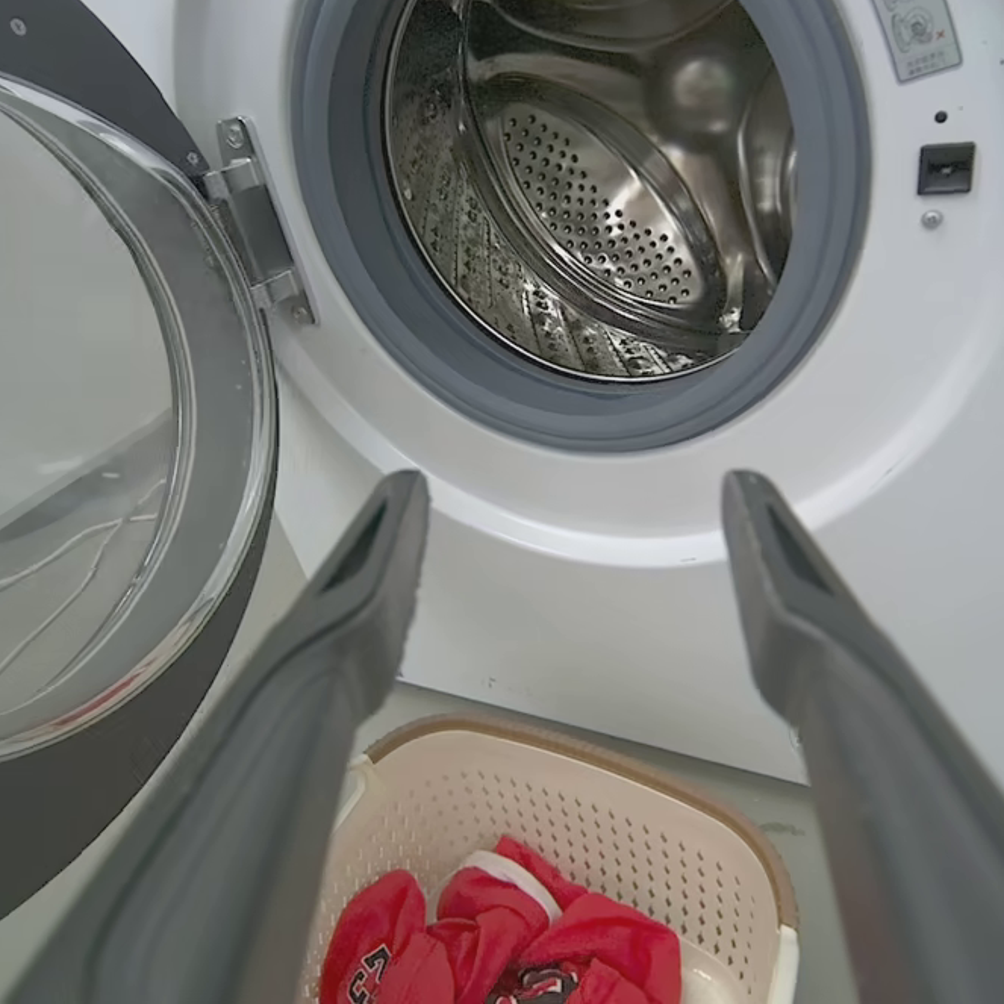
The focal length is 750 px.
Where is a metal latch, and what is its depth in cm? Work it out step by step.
Location: (240, 188)
Opposite edges: (218, 123), (280, 311)
Span in the image = sqrt((280 - 218)^2 + (311 - 123)^2) = 198 px
Real span ≈ 12.6 cm
Distance from the camera = focal length * real span / span in the image = 750 * 12.6 / 198 = 47.7 cm
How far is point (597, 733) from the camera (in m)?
0.67
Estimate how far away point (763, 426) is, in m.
0.44
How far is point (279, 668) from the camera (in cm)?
7.8
